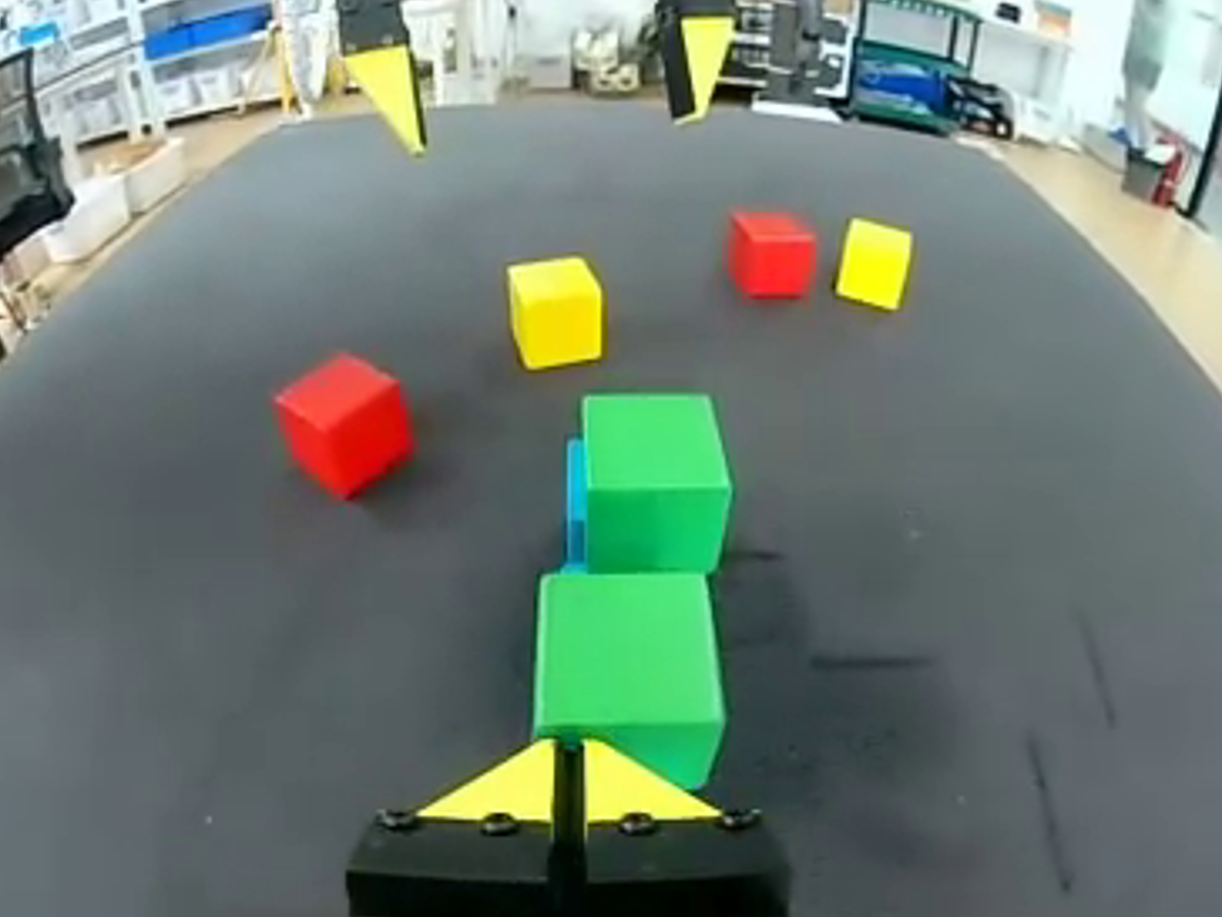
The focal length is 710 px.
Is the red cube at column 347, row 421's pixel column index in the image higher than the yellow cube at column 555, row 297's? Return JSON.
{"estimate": "no"}
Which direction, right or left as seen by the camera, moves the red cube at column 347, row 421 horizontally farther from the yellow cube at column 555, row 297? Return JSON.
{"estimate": "left"}
